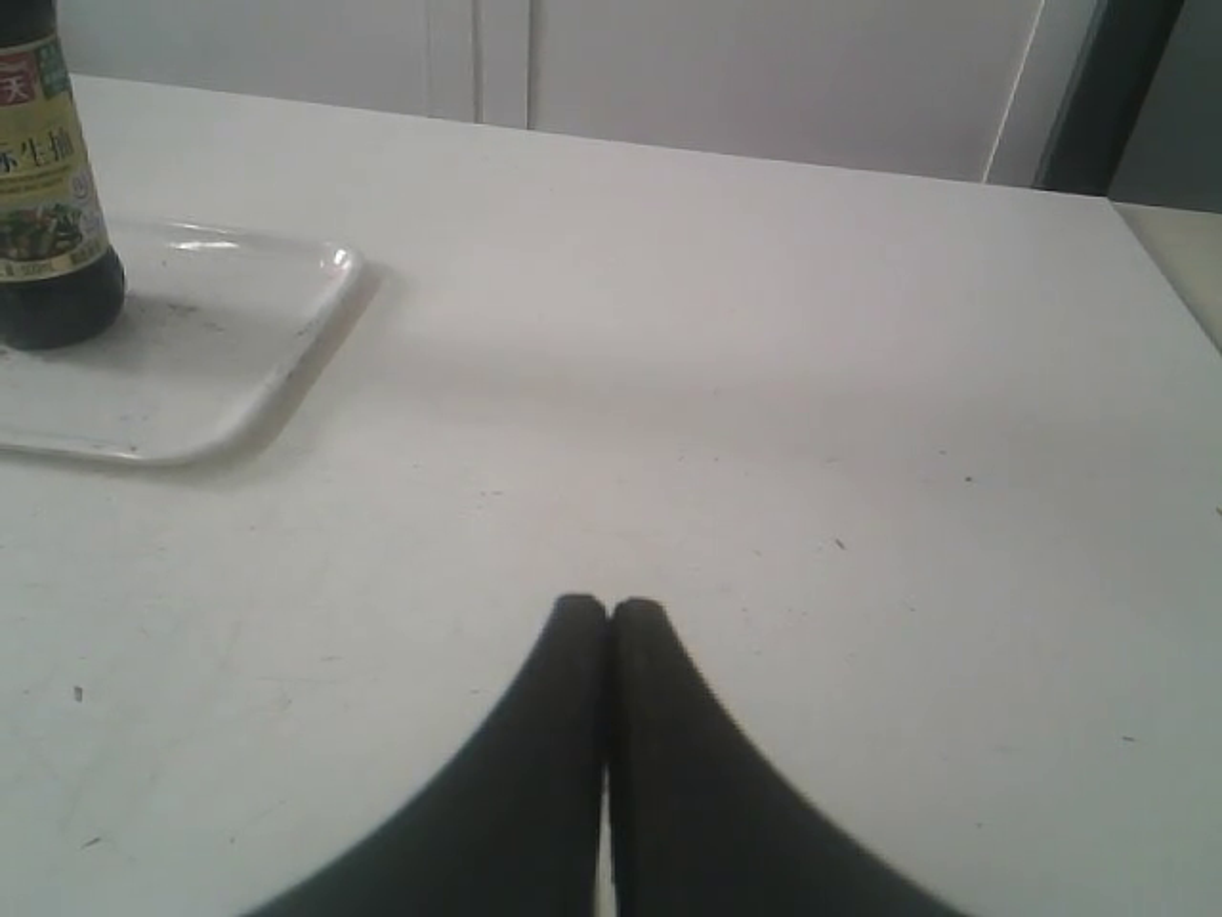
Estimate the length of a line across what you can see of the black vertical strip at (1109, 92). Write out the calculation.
Actual size ~ 6.7 cm
Opposite edges: (1076, 81), (1142, 104)
Size in pixels = sqrt((1142 - 1076)**2 + (104 - 81)**2) = 70 px
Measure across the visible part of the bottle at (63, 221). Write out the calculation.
Actual size ~ 11.9 cm
Opposite edges: (63, 63), (63, 344)
Size in pixels = 344 - 63 = 281 px
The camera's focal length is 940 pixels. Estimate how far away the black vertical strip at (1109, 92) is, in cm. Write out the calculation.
Depth = focal length * actual size / size in pixels = 940 * 6.7 / 70 = 90.0 cm
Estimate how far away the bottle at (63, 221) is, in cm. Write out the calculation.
Depth = focal length * actual size / size in pixels = 940 * 11.9 / 281 = 39.8 cm
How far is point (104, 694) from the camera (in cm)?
28.6
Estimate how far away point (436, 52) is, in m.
1.086
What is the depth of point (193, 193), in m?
0.569
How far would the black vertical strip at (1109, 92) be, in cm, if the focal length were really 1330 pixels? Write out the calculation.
Depth = focal length * actual size / size in pixels = 1330 * 6.7 / 70 = 127.3 cm
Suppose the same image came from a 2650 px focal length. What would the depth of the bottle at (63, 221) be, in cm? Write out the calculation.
Depth = focal length * actual size / size in pixels = 2650 * 11.9 / 281 = 112.2 cm
